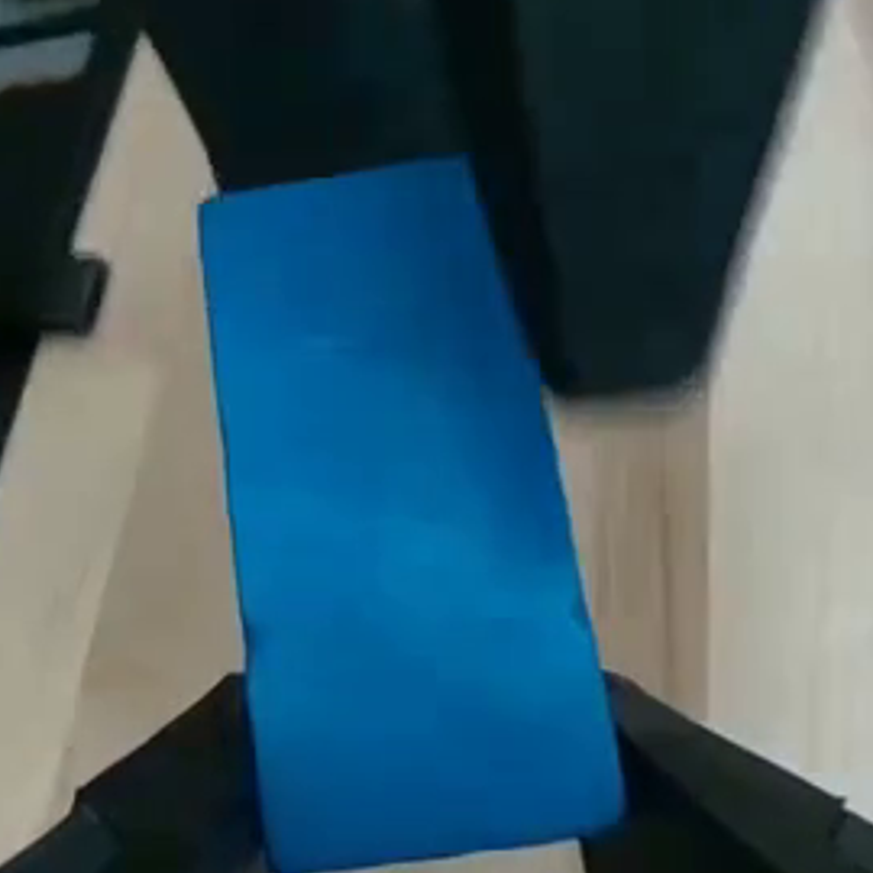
Prompt: width of the blue block at column 438, row 751?
Response: 2.9 cm

Prompt: How much length does the blue block at column 438, row 751 have?
Response: 6.2 cm

Prompt: What distance is the blue block at column 438, row 751 from the camera at?
Response: 8.6 cm

